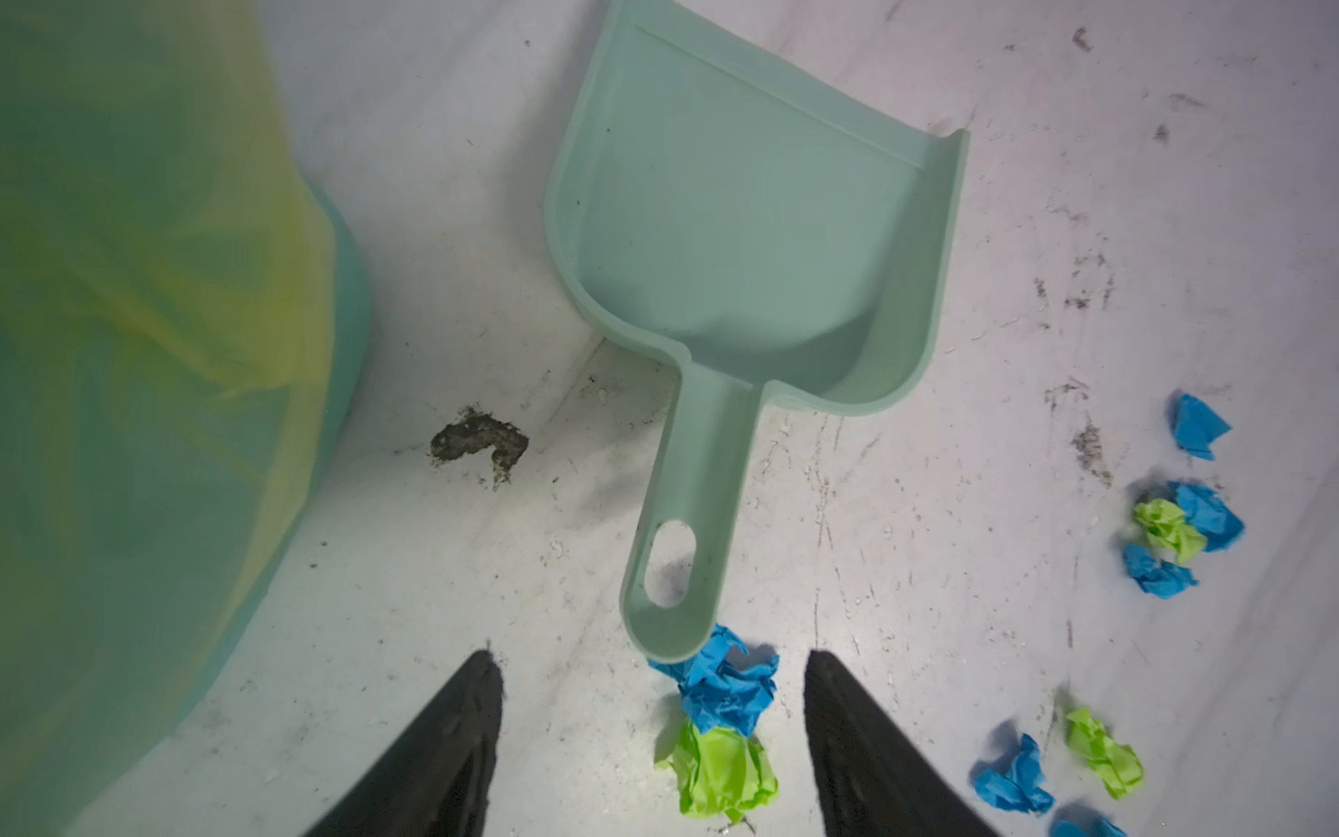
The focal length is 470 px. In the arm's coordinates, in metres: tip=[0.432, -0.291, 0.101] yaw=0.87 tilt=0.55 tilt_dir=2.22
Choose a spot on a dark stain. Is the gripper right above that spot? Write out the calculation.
Dark stain: pixel (476, 434)
Going straight down, the gripper lands at: (623, 577)
Gap right in the image ≈ -0.052 m
Gap up in the image ≈ 0.049 m
Image right, in the arm's axes = (cos(yaw), sin(yaw)) = (cos(0.87), sin(0.87)) = (0.645, 0.764)
Image up, in the arm's axes = (-sin(yaw), cos(yaw)) = (-0.764, 0.645)
Move = gap right × image right + gap up × image up = -0.052 × (0.645, 0.764) + 0.049 × (-0.764, 0.645) = (-0.071, -0.008) m
Target = tip + move = (0.432, -0.291) + (-0.071, -0.008) = (0.361, -0.299) m
Length of the move = √((-0.071)² + (-0.008)²) = 0.071 m
Lined up (within 0.02 m)? 0.071 ≥ 0.02, so no
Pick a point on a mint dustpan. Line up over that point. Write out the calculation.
Mint dustpan: pixel (750, 210)
Going straight down, the gripper lands at: (623, 577)
Gap right in the image ≈ 0.049 m
Gap up in the image ≈ 0.130 m
Image right, in the arm's axes = (cos(yaw), sin(yaw)) = (cos(0.87), sin(0.87)) = (0.645, 0.764)
Image up, in the arm's axes = (-sin(yaw), cos(yaw)) = (-0.764, 0.645)
Move = gap right × image right + gap up × image up = 0.049 × (0.645, 0.764) + 0.130 × (-0.764, 0.645) = (-0.068, 0.121) m
Target = tip + move = (0.432, -0.291) + (-0.068, 0.121) = (0.364, -0.170) m
Length of the move = √((-0.068)² + 0.121²) = 0.139 m
Lined up before the move (within 0.02 m)? 0.139 ≥ 0.02, so no
